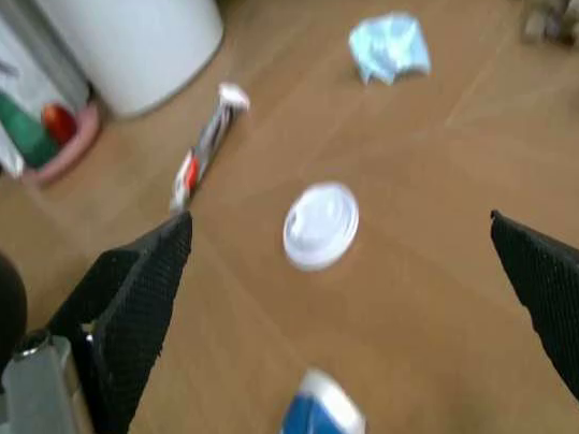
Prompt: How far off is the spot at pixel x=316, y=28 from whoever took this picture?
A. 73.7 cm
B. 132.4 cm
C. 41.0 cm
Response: A.

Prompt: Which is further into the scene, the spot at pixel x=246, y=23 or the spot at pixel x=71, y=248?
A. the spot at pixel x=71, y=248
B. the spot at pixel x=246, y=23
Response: B.

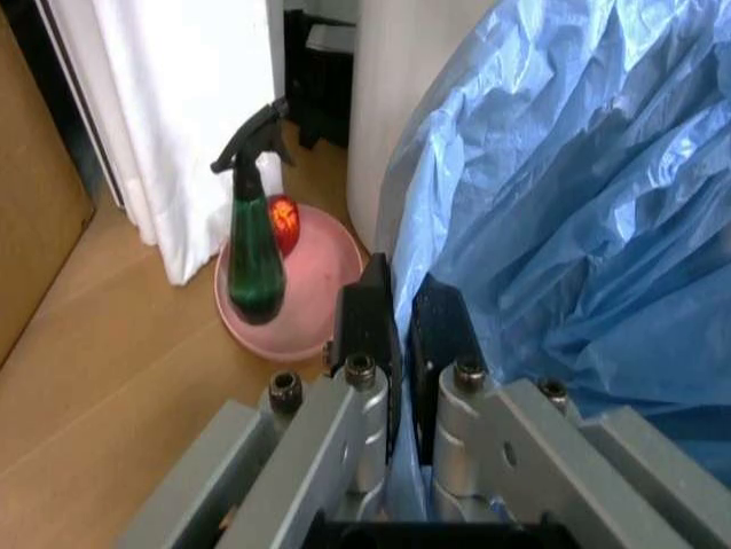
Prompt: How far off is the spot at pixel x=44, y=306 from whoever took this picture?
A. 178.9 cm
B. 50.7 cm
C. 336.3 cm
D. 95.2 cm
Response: B.

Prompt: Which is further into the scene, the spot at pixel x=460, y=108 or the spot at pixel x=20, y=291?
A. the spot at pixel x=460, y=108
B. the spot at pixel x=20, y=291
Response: B.

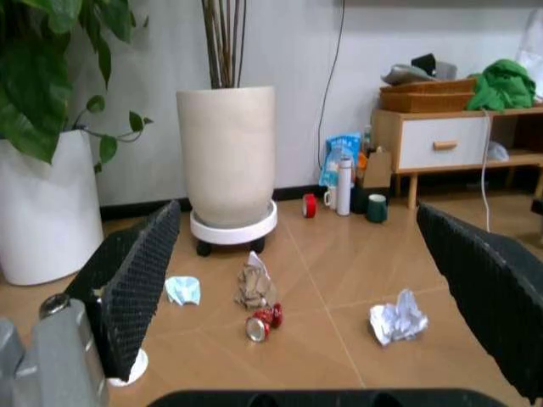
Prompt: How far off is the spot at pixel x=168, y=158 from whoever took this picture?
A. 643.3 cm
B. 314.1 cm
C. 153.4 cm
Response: C.

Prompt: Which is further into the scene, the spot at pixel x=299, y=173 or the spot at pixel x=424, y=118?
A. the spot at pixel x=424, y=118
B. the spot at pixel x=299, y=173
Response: B.

